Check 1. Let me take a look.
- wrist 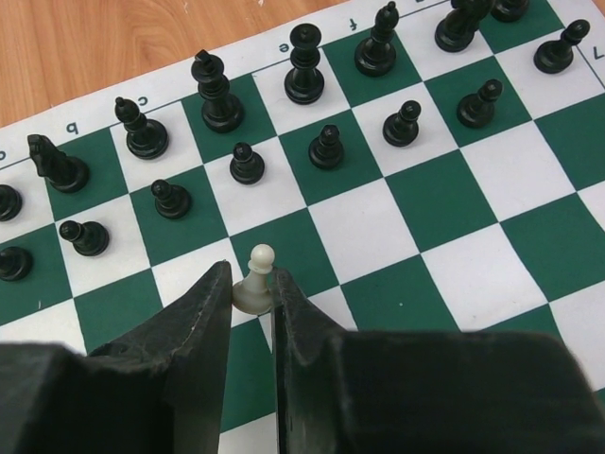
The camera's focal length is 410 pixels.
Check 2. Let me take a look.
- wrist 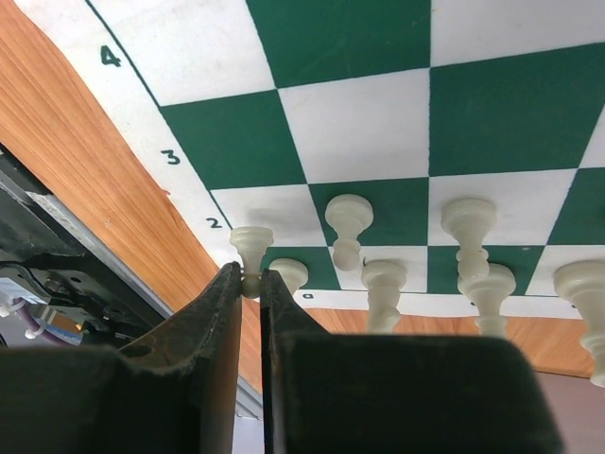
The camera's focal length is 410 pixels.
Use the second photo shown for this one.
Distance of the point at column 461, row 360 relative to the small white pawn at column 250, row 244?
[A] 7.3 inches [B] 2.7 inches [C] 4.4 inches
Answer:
C
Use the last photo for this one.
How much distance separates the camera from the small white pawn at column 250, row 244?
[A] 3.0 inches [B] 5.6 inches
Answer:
B
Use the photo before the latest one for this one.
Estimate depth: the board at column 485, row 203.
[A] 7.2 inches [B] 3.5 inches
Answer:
A
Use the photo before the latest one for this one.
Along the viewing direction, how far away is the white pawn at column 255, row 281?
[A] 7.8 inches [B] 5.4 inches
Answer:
B
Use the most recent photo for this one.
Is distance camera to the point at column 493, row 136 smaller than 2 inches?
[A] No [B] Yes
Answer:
A
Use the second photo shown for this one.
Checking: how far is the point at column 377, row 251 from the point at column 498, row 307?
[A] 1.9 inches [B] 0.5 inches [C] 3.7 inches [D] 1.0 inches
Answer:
A
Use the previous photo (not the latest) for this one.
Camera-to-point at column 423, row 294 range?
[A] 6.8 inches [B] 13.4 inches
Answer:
A
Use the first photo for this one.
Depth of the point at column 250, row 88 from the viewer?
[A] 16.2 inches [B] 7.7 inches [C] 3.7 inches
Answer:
B
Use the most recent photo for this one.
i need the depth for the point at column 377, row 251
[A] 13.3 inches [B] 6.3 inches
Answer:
B
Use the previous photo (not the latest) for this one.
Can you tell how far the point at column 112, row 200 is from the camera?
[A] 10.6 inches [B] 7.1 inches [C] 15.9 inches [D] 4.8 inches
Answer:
B
